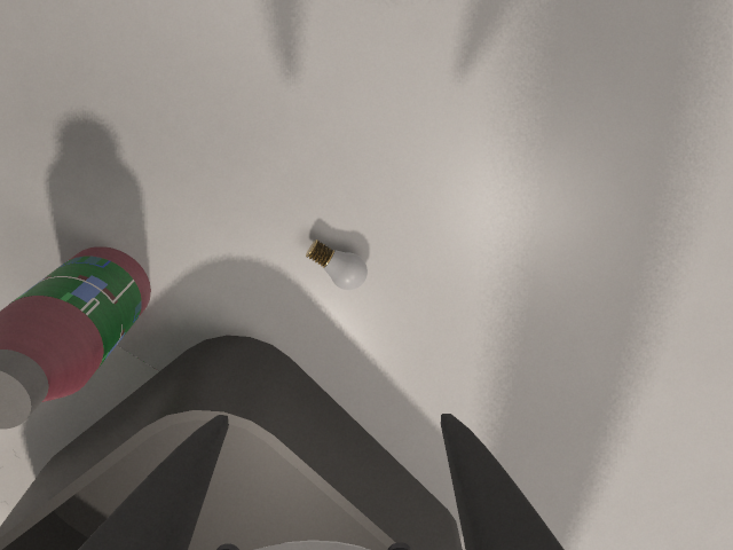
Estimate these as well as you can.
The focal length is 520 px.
Question: Check: the spot at [7, 260] nearer than 20 centimetres to camera?
Answer: No

Question: Tell me the distance between the camera and the bulb at pixel [339, 266]. No need to be exact.
Answer: The camera is 28 centimetres from the bulb at pixel [339, 266].

Question: Say how far the bulb at pixel [339, 266] is from the bottle at pixel [67, 329]. No need to be exact.
Answer: Best guess: 13 centimetres.

Question: How far is the bottle at pixel [67, 329] from where the picture was taken? No need to be exact.
Answer: Around 23 centimetres.

Question: Range to the spot at [58, 148]? No need to be exact.
Answer: Approximately 27 centimetres.

Question: How far are the spot at [58, 148] and the spot at [661, 240] from each other? No need to be exact.
Answer: Somewhere around 34 centimetres.

Question: distance the spot at [558, 130] and the spot at [110, 156]
No need to be exact.
Answer: I'd say 24 centimetres.

